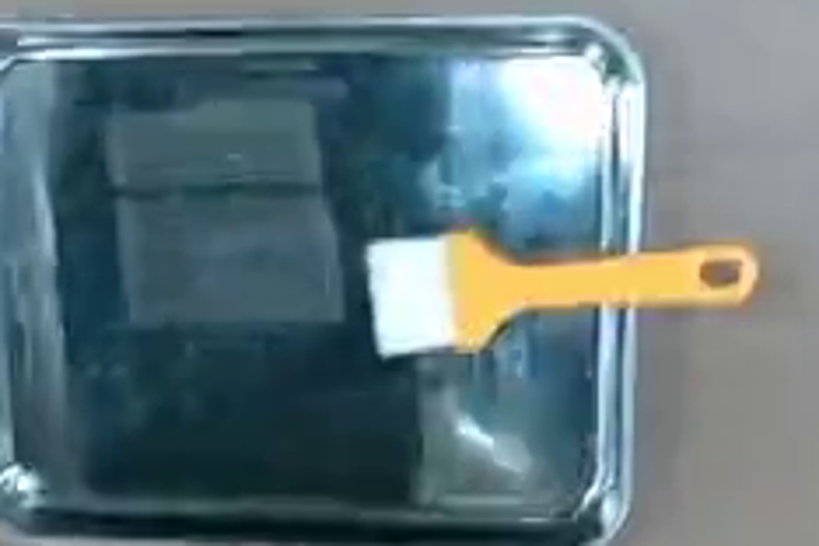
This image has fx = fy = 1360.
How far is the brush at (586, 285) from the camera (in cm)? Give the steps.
Real span ≈ 14.7 cm
Edge pixels: (373, 296), (758, 278)
Span in the image = √((758 - 373)² + (296 - 278)²) = 385 px
Distance = focal length × real span / span in the image = 1360 × 14.7 / 385 = 51.9 cm
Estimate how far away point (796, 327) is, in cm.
52.2
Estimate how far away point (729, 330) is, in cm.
52.4
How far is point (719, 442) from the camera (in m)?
0.533
